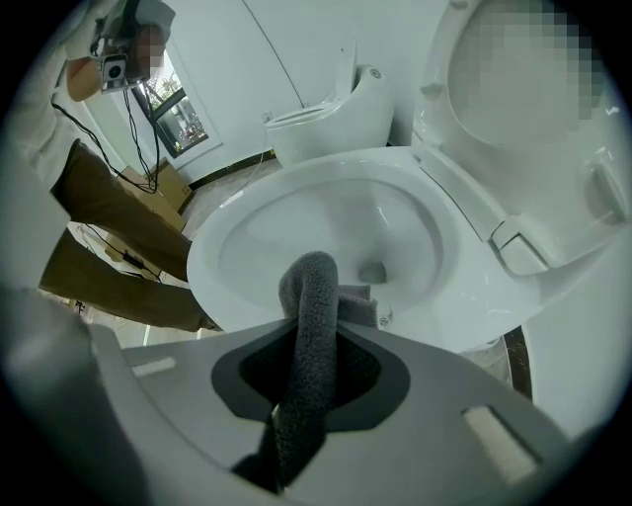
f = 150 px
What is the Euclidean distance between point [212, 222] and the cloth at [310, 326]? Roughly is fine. Approximately 265 millimeters.
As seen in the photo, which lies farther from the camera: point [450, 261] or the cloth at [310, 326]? Point [450, 261].
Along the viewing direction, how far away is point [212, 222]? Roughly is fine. Approximately 242 millimeters.
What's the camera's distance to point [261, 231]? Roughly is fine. Approximately 310 millimeters.
